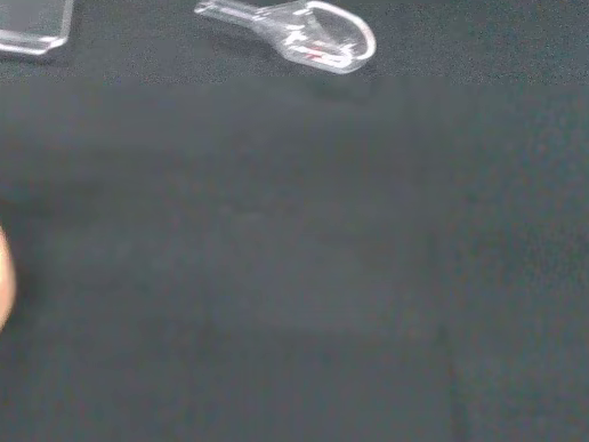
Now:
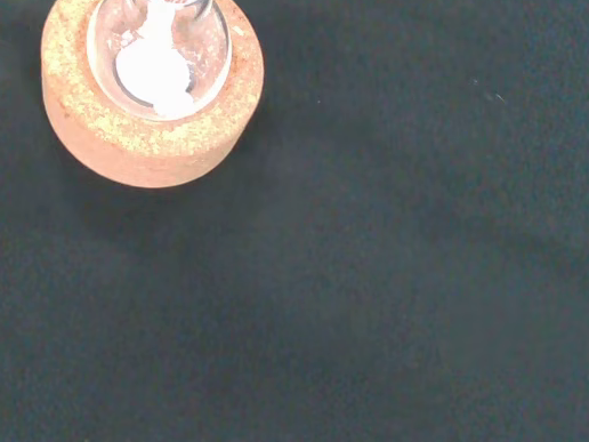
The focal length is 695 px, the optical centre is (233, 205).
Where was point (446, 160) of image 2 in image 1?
[207, 284]
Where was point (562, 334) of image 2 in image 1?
[331, 418]
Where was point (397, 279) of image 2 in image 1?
[169, 405]
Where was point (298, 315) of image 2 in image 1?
out of view
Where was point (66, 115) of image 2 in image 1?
out of view
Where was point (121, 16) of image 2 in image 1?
out of view
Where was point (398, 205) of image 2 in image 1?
[165, 335]
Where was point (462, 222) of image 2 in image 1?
[227, 337]
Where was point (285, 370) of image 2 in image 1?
out of view
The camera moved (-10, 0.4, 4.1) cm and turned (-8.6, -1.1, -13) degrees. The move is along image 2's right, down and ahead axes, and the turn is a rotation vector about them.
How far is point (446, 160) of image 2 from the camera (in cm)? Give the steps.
Match in image 1: (207, 284)
Lens distortion: small
With the camera's turn undone = (207, 284) rotated by (8.6, 1.1, 13) degrees = (215, 174)
Disparity in x = 215 − 446 = -231 px
Pixels from centre = 215 − 233 = -18 px
Depth = (focal length × move right − pixels from centre × move ahead) ÷ disparity = (695 × (-10) − (-18) × 4.1) ÷ (-231) = (-6950 − (-73.8)) ÷ (-231) = -6876.2 ÷ (-231) = 29.8 cm
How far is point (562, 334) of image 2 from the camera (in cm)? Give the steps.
Match in image 1: (331, 418)
Lens distortion: small
With the camera's turn undone = (331, 418) rotated by (8.6, 1.1, 13) degrees = (304, 327)
Disparity in x = 304 − 562 = -258 px
Pixels from centre = 304 − 233 = 71 px
Depth = (focal length × move right − pixels from centre × move ahead) ÷ disparity = (695 × (-10) − 71 × 4.1) ÷ (-258) = (-6950 − 291.1) ÷ (-258) = -7241.1 ÷ (-258) = 28.1 cm
